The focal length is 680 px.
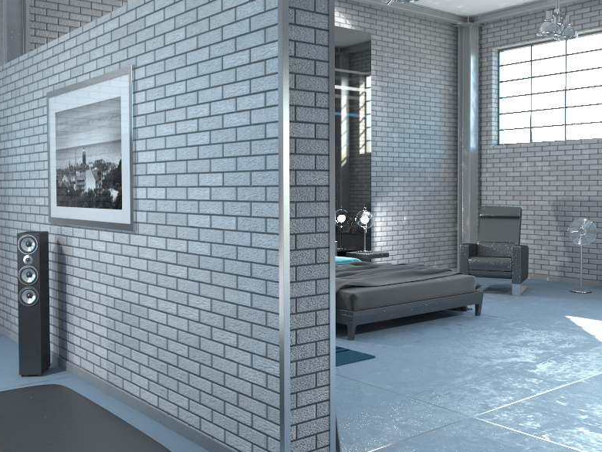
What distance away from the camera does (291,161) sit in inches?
120

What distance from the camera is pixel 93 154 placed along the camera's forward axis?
4587 mm

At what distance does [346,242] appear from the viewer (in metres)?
9.29

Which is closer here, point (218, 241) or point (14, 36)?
point (218, 241)

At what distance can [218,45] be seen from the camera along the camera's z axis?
3.39m

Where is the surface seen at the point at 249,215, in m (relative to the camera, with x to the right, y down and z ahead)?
(-0.24, -0.05, 3.23)

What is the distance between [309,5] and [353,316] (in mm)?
3558

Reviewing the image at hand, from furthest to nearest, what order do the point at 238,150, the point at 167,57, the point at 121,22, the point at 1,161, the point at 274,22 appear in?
the point at 1,161, the point at 121,22, the point at 167,57, the point at 238,150, the point at 274,22

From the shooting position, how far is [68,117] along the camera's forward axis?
4.91 metres

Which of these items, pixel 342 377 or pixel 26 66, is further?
pixel 26 66

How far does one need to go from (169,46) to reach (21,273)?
7.10 feet

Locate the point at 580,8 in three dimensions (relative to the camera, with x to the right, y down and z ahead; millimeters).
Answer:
(3865, -3000, 9537)

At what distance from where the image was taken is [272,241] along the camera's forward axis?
311 centimetres

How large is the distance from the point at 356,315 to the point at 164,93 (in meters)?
3.06

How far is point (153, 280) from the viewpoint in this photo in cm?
400

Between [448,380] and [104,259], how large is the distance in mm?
2536

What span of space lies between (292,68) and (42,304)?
2.97 metres

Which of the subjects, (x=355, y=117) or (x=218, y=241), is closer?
(x=218, y=241)

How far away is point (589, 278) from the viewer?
9.63 meters

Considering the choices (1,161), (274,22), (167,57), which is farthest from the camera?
(1,161)

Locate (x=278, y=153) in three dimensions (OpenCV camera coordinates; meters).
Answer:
(-0.10, -0.32, 3.05)

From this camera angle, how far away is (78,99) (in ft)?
15.6

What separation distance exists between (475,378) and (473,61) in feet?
22.6
